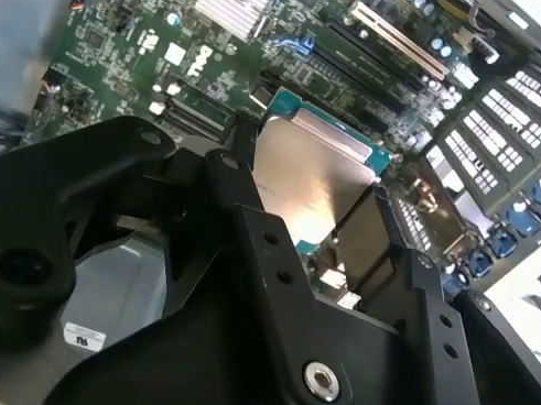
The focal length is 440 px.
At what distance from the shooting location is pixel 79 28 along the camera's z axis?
1.042 ft

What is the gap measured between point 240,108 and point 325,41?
0.08 meters

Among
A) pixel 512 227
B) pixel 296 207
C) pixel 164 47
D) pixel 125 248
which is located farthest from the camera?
pixel 125 248

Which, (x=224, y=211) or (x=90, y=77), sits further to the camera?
(x=90, y=77)

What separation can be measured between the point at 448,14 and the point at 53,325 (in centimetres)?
32.2

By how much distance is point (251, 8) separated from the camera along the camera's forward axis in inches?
11.81

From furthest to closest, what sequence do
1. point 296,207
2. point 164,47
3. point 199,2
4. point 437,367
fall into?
point 164,47
point 199,2
point 296,207
point 437,367

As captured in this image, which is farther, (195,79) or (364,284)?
(195,79)

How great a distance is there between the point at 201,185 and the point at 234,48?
9.59 inches

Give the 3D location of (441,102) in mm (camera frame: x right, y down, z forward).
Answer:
(137, -80, 340)

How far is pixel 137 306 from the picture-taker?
384mm

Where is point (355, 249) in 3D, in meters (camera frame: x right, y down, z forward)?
(0.028, 0.015, 0.142)

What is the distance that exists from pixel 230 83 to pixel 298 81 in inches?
2.05

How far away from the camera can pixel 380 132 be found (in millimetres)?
354

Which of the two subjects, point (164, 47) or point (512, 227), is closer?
point (512, 227)

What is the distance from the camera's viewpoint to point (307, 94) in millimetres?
339

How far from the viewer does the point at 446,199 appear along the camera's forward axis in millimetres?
310

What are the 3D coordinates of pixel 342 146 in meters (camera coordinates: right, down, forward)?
(0.023, -0.018, 0.139)

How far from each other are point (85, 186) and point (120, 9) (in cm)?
27.2

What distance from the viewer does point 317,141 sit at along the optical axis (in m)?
0.14

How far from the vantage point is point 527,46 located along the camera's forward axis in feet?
0.83

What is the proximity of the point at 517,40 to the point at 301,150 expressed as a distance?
0.20 meters

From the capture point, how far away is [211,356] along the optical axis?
69 mm
